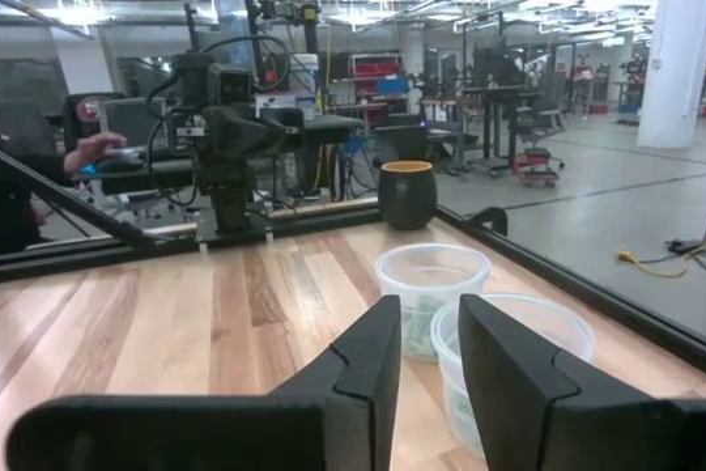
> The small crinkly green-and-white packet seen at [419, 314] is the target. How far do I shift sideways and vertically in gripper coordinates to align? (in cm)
Right 1.5 cm, down 14.1 cm.
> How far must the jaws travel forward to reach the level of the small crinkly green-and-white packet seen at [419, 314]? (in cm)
23.7 cm.
